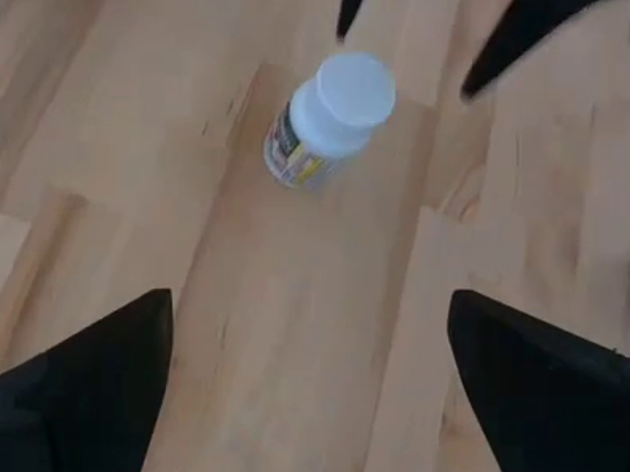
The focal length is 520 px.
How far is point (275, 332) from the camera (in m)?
0.315
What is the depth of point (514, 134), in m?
0.407
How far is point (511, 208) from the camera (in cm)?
38.9
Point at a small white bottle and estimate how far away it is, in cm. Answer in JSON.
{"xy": [340, 106], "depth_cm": 25.6}
